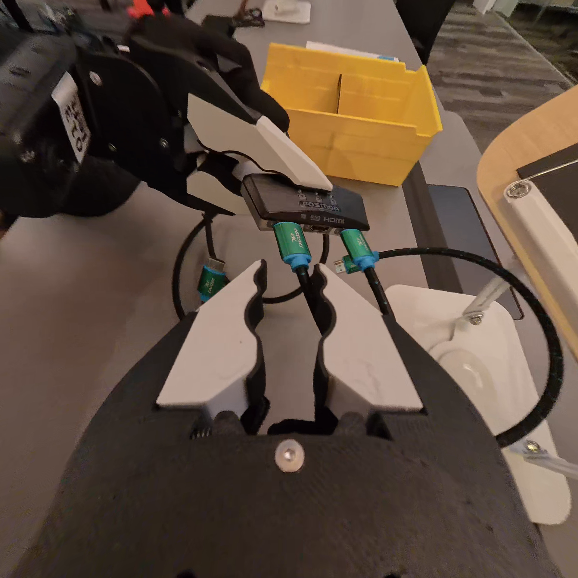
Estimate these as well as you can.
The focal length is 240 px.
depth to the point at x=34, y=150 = 105 millimeters
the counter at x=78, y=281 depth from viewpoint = 301 millimeters
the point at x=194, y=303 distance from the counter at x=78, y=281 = 148 millimeters
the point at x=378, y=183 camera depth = 424 millimeters
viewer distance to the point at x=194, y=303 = 298 millimeters
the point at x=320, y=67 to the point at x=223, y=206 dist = 443 millimeters
